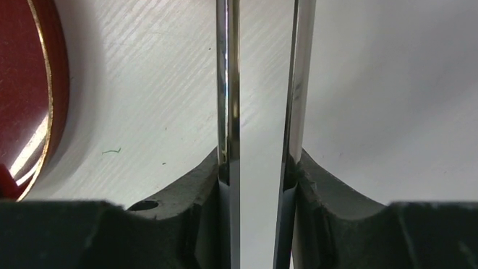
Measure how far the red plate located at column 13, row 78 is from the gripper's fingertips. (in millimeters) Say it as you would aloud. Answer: one hundred eighty-nine millimetres
